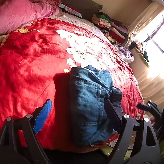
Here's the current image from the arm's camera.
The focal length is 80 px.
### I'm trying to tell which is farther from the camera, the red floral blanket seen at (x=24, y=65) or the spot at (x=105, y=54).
spot at (x=105, y=54)

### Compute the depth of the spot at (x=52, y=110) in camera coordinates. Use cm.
15.0

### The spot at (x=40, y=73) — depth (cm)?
17.5

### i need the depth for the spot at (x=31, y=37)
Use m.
0.208

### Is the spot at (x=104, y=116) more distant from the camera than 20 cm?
No.

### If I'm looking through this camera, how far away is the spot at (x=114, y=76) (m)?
0.362

